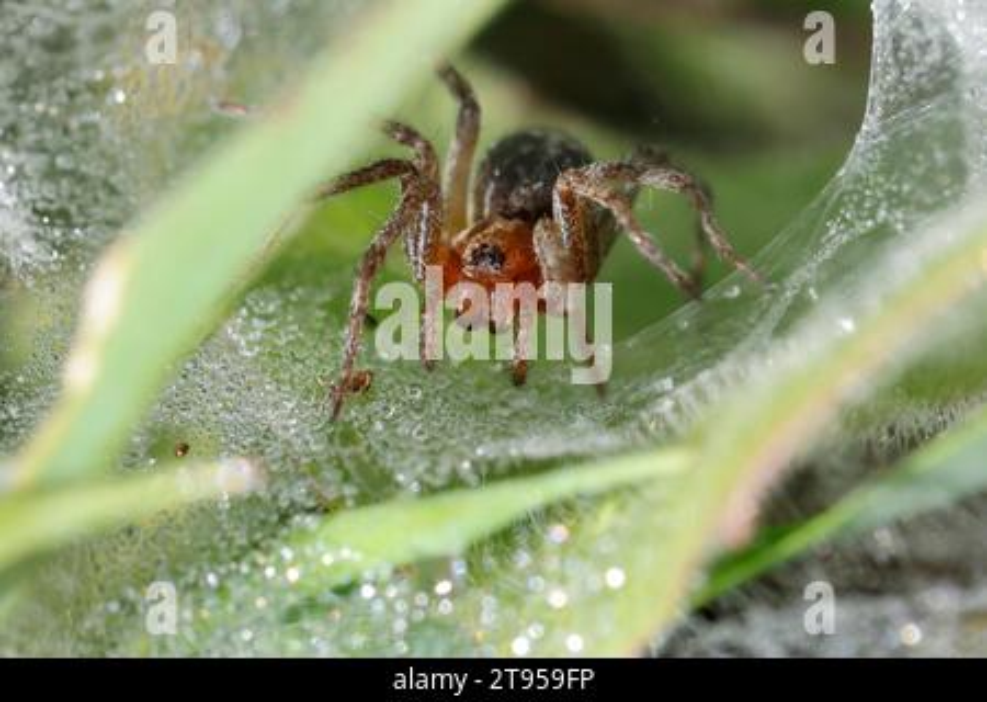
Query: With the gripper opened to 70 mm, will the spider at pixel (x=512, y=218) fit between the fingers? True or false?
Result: true
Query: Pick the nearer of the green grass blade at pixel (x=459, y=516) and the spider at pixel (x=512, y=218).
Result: the green grass blade
